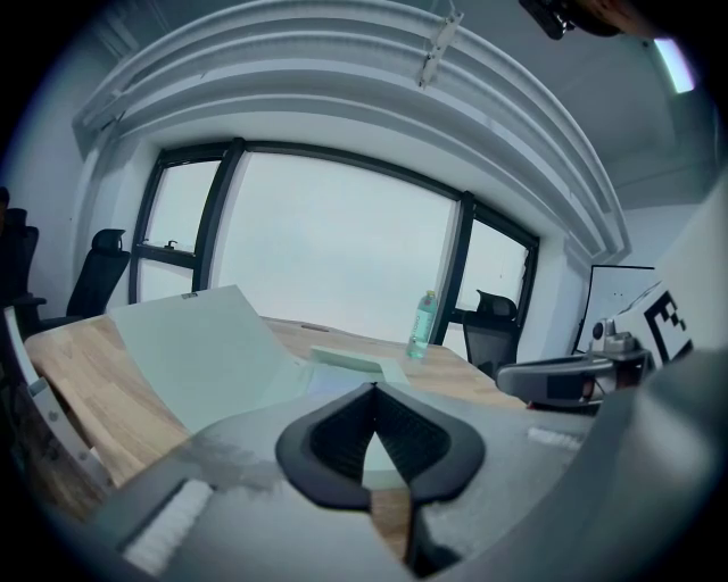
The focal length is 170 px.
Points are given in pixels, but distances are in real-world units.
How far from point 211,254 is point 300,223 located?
0.64 m

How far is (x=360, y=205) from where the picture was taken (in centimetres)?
100.2

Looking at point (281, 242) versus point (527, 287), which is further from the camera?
point (527, 287)

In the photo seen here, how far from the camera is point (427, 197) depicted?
105.4 cm

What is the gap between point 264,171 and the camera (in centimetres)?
88.7

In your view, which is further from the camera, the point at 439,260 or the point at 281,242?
the point at 439,260

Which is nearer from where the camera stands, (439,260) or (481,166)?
(481,166)

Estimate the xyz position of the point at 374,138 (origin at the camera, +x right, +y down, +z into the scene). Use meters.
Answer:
(0.033, -0.843, 0.736)

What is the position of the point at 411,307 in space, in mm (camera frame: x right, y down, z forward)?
(285, 92, 1127)

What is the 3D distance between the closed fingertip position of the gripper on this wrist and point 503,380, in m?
0.12

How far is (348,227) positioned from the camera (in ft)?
3.31

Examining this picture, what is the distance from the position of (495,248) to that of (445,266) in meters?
0.50

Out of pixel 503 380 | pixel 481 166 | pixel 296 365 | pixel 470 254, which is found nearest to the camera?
pixel 503 380

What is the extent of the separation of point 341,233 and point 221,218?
0.82 metres

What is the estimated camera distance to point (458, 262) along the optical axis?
105.6 cm

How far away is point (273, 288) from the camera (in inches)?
38.97

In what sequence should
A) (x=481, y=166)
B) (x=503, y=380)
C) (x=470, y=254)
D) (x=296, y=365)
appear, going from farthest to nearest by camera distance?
(x=470, y=254) > (x=481, y=166) > (x=296, y=365) > (x=503, y=380)

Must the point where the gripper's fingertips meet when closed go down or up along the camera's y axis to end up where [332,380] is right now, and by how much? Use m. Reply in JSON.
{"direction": "down", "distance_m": 0.144}

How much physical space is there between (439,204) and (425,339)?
958 mm

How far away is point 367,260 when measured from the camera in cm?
104.9

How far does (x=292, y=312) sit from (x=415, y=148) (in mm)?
1201

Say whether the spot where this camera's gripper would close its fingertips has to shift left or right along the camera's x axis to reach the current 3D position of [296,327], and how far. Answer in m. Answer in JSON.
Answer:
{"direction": "left", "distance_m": 0.310}

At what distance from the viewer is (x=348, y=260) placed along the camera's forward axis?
1.03 metres

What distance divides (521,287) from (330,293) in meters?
1.63

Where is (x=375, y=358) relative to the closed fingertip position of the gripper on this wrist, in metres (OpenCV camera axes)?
(0.011, 0.118, 0.326)

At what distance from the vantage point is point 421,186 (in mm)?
1035

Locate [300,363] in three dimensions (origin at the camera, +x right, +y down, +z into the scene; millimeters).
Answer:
(-177, 182, 412)
